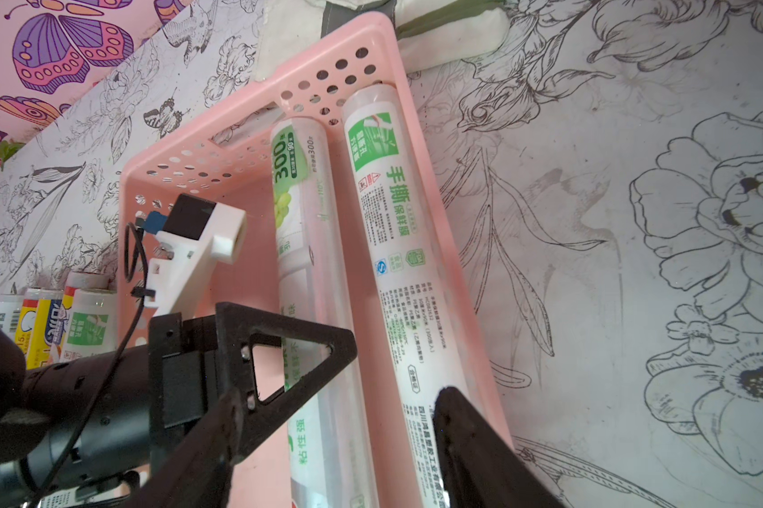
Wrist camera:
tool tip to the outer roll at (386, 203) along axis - 11.7 centimetres
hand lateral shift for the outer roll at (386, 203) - 2.8 centimetres right
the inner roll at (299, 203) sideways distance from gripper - 3.0 centimetres left
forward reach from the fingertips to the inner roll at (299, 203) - 13.9 centimetres
